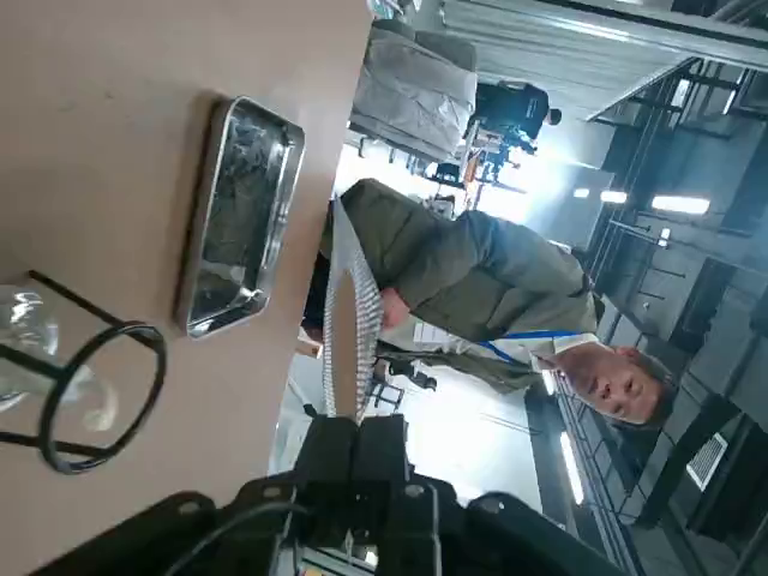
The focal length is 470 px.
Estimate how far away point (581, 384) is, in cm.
117.9
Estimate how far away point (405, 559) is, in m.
0.079
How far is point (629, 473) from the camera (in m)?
4.731
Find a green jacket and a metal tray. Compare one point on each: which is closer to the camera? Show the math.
Green jacket: pixel (478, 275), depth: about 104.8 cm
Metal tray: pixel (255, 155), depth: about 55.2 cm
Compare the depths: 55.2 < 104.8
Closer: metal tray
